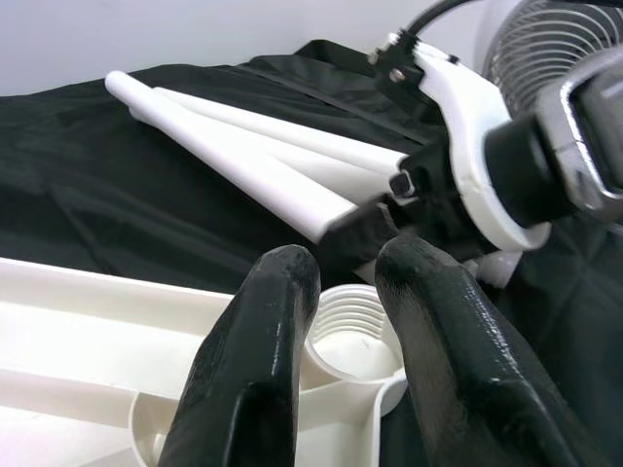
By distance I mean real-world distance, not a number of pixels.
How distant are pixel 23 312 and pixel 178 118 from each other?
188 mm

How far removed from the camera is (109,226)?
33.0cm

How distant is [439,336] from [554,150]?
11.6 cm

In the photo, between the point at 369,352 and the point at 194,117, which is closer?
the point at 369,352

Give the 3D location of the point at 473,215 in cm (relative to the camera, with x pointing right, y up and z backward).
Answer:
(6.4, 0.7, -16.2)

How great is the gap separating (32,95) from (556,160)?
1.788 feet

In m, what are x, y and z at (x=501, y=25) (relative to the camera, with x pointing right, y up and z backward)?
(0.204, 0.229, -0.435)

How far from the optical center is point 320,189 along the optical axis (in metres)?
0.245

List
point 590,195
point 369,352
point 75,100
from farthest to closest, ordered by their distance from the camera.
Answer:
point 75,100 > point 369,352 > point 590,195

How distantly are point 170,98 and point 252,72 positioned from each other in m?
0.278

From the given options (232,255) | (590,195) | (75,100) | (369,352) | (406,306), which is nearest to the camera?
(406,306)

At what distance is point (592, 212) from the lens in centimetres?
14.3

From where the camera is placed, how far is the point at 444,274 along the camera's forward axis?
0.073 metres

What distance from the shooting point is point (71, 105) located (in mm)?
463

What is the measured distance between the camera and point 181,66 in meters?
0.560

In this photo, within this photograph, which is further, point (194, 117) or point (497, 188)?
point (194, 117)

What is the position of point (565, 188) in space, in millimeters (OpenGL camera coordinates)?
(93, 17, -148)

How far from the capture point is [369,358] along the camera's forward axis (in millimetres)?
207

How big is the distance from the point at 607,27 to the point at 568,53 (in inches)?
1.38

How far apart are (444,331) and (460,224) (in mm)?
116

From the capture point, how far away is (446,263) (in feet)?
0.257

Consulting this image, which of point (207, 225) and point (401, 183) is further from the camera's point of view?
point (207, 225)

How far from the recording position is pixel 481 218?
0.161 m
